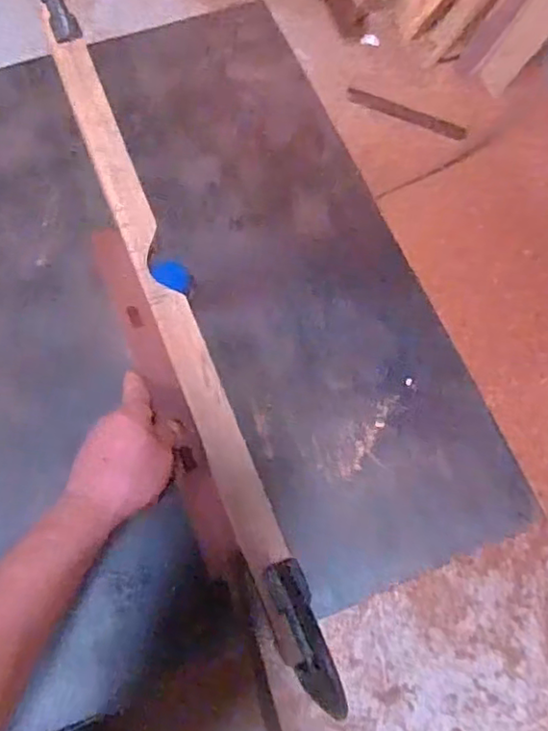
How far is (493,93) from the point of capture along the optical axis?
1.641m

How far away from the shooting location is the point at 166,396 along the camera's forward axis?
1.726 ft

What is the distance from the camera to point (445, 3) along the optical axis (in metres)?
1.584

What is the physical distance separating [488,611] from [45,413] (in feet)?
3.483

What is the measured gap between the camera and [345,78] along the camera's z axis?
70.79 inches

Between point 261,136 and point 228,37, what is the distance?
5.42 inches

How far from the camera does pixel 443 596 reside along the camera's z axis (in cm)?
129.5

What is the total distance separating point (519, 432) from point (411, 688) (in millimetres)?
561

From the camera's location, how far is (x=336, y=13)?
5.646 feet

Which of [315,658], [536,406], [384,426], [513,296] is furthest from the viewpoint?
[513,296]

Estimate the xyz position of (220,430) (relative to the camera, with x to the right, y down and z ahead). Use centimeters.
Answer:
(-4.7, 5.2, 51.4)

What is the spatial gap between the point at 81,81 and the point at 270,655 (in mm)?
548

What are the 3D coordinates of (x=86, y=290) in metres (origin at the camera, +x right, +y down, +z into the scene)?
(-0.186, -0.074, 0.589)

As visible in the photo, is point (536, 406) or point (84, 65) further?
point (536, 406)

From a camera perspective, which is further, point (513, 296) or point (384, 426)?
point (513, 296)

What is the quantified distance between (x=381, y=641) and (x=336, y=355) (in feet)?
2.802

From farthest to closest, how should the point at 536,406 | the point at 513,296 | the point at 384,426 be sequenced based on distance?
the point at 513,296 > the point at 536,406 > the point at 384,426

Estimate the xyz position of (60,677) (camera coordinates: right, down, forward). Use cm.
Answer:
(-16.6, 23.8, 47.2)

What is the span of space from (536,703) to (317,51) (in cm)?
165.6

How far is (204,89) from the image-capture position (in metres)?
0.674

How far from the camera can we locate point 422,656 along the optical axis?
126.2 centimetres

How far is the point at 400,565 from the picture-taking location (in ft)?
1.765

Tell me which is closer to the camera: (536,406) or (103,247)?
(103,247)
